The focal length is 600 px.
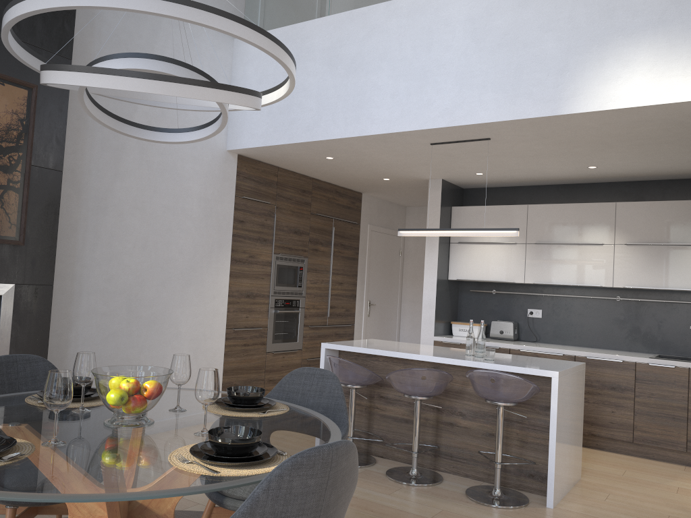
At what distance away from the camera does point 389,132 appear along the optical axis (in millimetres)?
4578

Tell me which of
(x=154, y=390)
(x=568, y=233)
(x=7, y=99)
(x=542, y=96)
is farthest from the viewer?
(x=568, y=233)

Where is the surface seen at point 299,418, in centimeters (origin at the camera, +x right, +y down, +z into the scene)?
(-18, 63, 236)

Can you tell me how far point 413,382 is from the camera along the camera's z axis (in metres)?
4.07

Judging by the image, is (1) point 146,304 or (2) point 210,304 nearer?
(1) point 146,304

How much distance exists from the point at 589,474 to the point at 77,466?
402cm

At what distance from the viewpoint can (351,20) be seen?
4.85 meters

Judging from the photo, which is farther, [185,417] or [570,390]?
[570,390]

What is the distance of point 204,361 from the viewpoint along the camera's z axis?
5.35 meters

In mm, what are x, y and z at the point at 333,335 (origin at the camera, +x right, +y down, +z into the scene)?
(-139, 903, 7058)

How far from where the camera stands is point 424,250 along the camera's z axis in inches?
328

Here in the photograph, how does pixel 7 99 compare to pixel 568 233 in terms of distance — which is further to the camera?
pixel 568 233

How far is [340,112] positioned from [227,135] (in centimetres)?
125

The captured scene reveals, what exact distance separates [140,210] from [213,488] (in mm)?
3615

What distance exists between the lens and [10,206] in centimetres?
357

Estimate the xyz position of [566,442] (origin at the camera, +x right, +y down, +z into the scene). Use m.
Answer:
(1.47, 1.22, 3.99)

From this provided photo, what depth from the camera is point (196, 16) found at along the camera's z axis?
1754 millimetres

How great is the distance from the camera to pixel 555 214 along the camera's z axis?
5.89m

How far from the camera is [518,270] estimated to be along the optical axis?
6.05 m

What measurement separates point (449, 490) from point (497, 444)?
1.49 ft

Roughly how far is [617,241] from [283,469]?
4.96m

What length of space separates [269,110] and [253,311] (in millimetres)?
1932

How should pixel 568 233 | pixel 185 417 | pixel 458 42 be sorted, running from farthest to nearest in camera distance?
1. pixel 568 233
2. pixel 458 42
3. pixel 185 417
